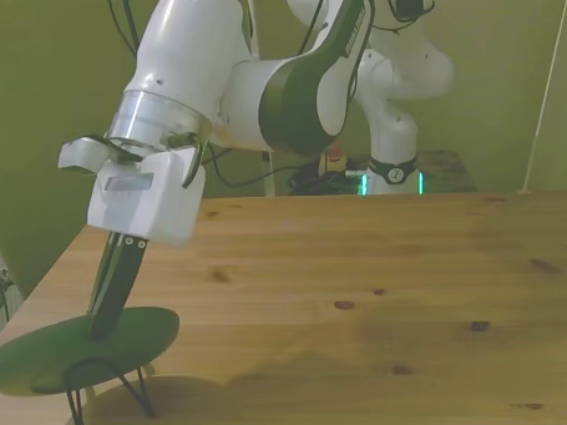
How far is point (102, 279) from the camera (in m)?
0.436
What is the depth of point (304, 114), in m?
0.461
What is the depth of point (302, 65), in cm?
46.9
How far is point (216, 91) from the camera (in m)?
0.460
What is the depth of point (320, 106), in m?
0.465
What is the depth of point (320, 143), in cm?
48.7
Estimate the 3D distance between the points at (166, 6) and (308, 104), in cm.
15.3
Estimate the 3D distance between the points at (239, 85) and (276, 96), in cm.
4.9
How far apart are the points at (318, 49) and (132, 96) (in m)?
0.193
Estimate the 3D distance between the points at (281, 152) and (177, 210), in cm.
15.9
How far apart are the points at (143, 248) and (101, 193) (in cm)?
10.7
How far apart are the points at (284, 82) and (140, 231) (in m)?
0.196
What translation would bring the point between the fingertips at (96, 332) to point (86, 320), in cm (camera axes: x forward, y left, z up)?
-0.3, 0.7, 1.1
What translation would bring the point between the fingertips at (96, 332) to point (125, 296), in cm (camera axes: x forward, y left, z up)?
-0.2, -2.7, 3.3
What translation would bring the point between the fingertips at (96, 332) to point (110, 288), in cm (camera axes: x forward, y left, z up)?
-1.1, -1.7, 4.1
